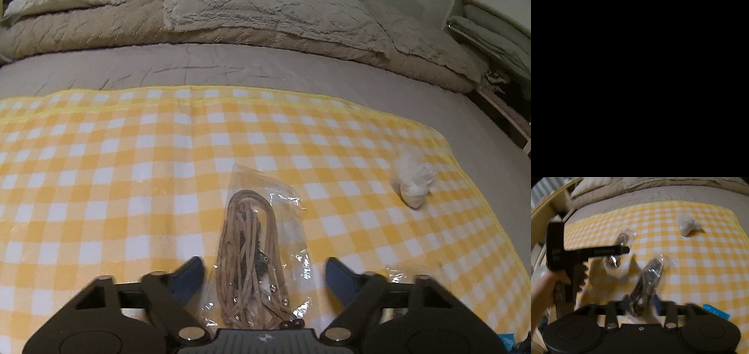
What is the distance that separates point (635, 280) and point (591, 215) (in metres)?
0.519

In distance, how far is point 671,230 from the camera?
262mm

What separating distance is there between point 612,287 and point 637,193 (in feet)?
1.915

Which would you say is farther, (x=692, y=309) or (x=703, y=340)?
(x=692, y=309)

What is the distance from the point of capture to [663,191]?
16.79 inches

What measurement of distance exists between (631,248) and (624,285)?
10.5 cm

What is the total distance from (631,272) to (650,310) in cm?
9.8

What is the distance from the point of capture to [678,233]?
25.0cm

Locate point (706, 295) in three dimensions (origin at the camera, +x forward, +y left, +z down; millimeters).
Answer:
(162, -122, 46)

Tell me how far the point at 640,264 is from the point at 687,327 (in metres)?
0.193

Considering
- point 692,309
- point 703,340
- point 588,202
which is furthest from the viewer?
point 588,202

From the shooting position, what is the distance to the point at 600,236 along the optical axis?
0.344m

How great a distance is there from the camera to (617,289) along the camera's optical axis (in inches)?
8.63

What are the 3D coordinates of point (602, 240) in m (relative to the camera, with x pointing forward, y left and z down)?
(0.326, 0.141, -0.109)

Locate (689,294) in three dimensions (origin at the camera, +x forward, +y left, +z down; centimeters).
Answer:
(17.4, -8.8, 4.2)

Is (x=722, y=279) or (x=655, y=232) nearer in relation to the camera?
(x=722, y=279)

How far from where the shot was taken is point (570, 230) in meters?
0.456

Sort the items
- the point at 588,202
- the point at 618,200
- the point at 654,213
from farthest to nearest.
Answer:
the point at 588,202 → the point at 618,200 → the point at 654,213

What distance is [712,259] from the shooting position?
19.4 cm

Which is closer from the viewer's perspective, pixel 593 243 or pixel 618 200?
pixel 593 243

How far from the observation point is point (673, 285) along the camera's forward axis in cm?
19.1

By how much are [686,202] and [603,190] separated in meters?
0.613

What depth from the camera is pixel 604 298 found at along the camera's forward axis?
0.706 ft
